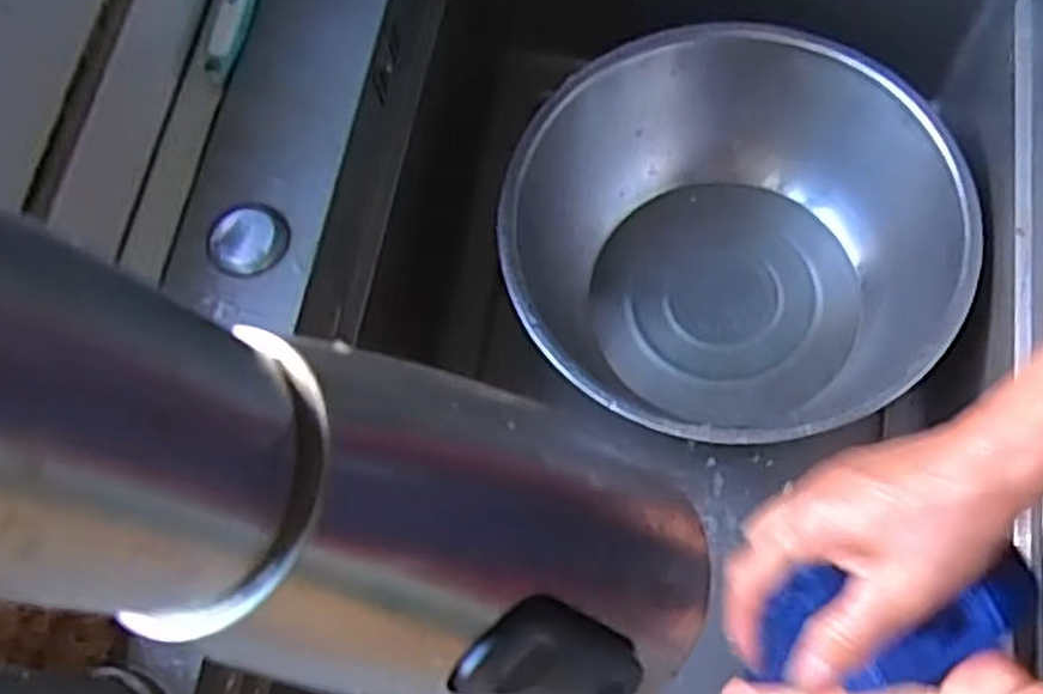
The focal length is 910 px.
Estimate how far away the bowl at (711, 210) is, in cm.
60.2
